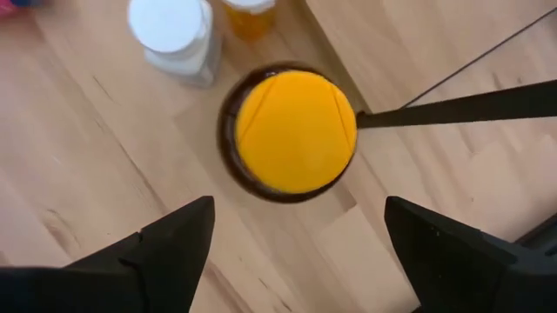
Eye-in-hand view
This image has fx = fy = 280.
Given that the white medicine bottle won't move, must the yellow cap seen at (294,120) go left or right to reach it?
left
fingertips past the white medicine bottle after moving the gripper 0.04 metres forward? Answer yes or no.
no
To be placed on the yellow cap seen at (294,120), does the white medicine bottle have to go down or up in the frame?
down
The yellow cap seen at (294,120) is fixed. To meet it, should the white medicine bottle go farther from the camera or closer to the camera? Reply with one of those two words.
closer
